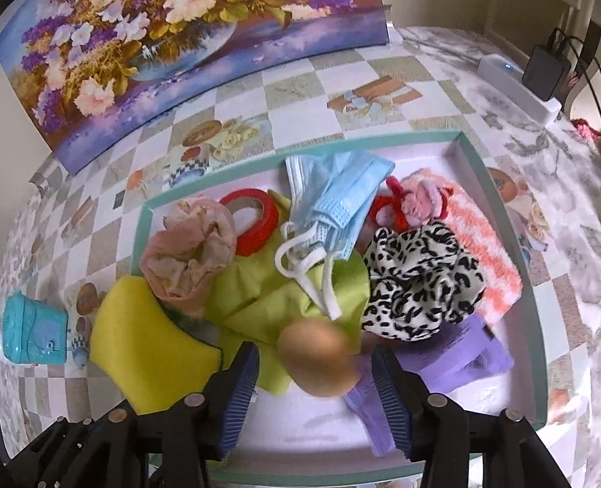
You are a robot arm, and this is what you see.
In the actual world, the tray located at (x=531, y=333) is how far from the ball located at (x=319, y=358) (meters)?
0.148 m

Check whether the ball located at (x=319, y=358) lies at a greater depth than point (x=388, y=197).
No

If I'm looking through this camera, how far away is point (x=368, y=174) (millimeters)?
165 mm

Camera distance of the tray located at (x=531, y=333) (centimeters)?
12.5 cm

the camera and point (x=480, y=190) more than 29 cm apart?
No

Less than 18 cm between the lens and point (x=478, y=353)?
Yes

